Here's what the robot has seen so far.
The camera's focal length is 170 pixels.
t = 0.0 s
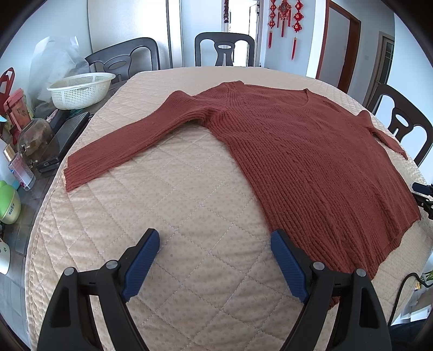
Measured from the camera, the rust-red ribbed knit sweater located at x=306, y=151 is 6.9 inches away.
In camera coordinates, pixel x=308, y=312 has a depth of 1.6 inches.
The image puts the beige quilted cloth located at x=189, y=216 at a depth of 5.3 inches.
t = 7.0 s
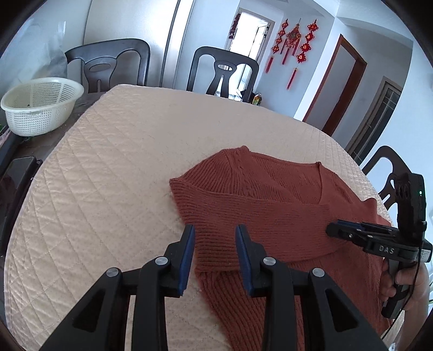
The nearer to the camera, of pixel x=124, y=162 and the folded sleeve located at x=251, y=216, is the folded sleeve located at x=251, y=216.
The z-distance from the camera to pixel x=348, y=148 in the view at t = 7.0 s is 90.4 inches.
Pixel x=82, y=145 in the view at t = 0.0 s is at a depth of 8.0 inches.
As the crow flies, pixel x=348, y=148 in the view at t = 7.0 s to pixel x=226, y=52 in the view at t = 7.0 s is 113.5 inches.
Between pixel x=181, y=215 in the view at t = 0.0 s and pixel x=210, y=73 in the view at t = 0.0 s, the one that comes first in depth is pixel x=181, y=215 in the view at t = 0.0 s.
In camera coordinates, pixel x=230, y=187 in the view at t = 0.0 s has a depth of 6.0 inches.
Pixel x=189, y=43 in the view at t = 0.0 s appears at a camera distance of 30.0 inches.
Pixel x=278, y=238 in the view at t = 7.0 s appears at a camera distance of 6.0 inches.
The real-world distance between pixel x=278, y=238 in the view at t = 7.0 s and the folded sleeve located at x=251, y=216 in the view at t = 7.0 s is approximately 1.4 inches.
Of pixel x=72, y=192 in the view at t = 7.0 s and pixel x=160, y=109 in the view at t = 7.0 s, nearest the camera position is pixel x=72, y=192 in the view at t = 7.0 s.
